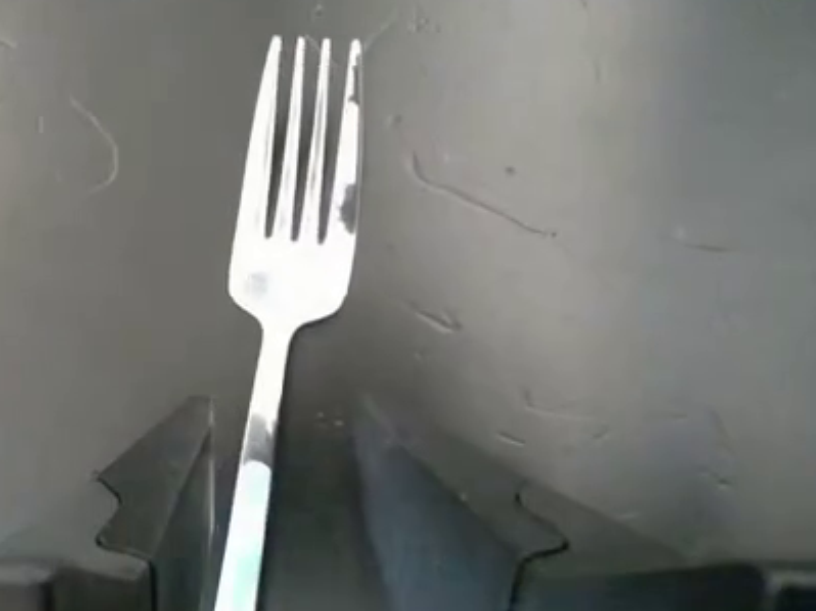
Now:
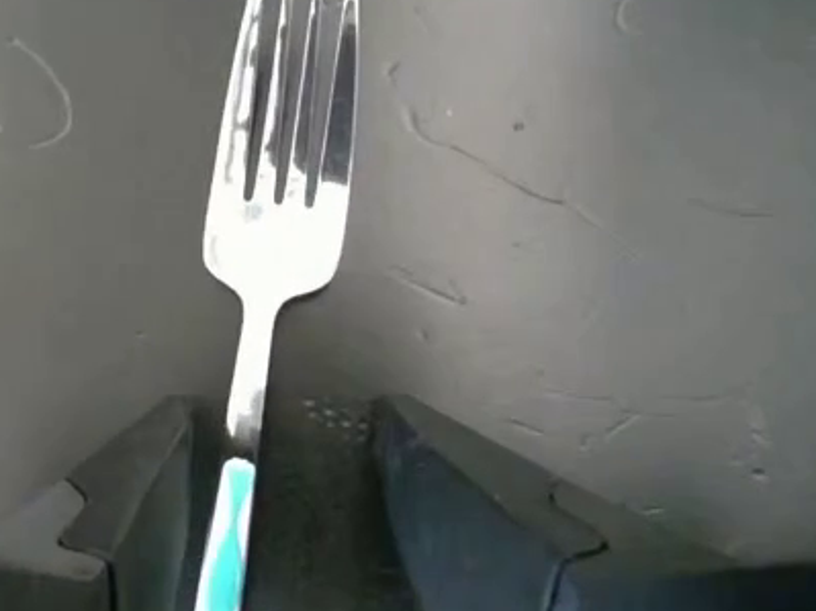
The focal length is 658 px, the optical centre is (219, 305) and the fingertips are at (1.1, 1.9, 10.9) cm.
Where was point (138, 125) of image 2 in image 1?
[175, 172]
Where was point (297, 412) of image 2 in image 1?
[308, 422]
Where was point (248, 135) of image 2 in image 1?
[268, 183]
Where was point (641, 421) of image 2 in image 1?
[616, 436]
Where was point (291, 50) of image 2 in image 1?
[303, 108]
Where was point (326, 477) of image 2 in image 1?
[333, 479]
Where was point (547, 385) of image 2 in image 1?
[531, 401]
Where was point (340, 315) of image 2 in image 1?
[348, 338]
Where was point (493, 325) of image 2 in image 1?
[484, 348]
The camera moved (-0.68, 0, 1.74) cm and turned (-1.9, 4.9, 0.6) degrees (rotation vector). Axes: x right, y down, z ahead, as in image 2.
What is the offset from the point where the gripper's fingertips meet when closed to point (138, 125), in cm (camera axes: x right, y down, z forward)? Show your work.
Match in image 1: (175, 172)
Lens distortion: small
With the camera's turn undone = (175, 172) rotated by (1.9, -4.9, -0.6) degrees = (116, 148)
Shift in y = 148 - 125 = 23 px
Pixels from centre = 148 - 305 = -157 px
Depth = (focal length * move down - pixels from centre * move ahead) / shift = (658 * 0 - (-157) * 1.74) / 23 = (0 - (-273.18)) / 23 = 273.18 / 23 = 11.9 cm
Right of the camera = (x - centre x) * depth / focal length = (138 - 219) * 11.9 / 658 = -1.5 cm
Down from the camera = (y - centre y) * depth / focal length = (125 - 305) * 11.9 / 658 = -3.3 cm
From the fingertips = (right, down, depth) - fingertips = (-1.5, -3.3, 11.9) - (1.1, 1.9, 10.9) = (-2.6, -5.2, 1.0) cm
Between the fingers? no
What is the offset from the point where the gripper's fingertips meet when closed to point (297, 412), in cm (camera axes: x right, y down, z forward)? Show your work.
Match in image 1: (308, 422)
Lens distortion: small
With the camera's turn undone = (308, 422) rotated by (1.9, -4.9, -0.6) degrees = (252, 398)
Shift in x = 252 - 297 = -45 px
Pixels from centre = 252 - 219 = 33 px
Depth = (focal length * move right - pixels from centre * move ahead) / shift = (658 * (-0.68) - 33 * 1.74) / (-45) = (-447.44 - 57.42) / (-45) = -504.86 / (-45) = 11.2 cm
Right of the camera = (x - centre x) * depth / focal length = (297 - 219) * 11.2 / 658 = 1.3 cm
Down from the camera = (y - centre y) * depth / focal length = (412 - 305) * 11.2 / 658 = 1.8 cm
From the fingertips = (right, down, depth) - fingertips = (1.3, 1.8, 11.2) - (1.1, 1.9, 10.9) = (0.2, -0.1, 0.3) cm
Between the fingers? yes
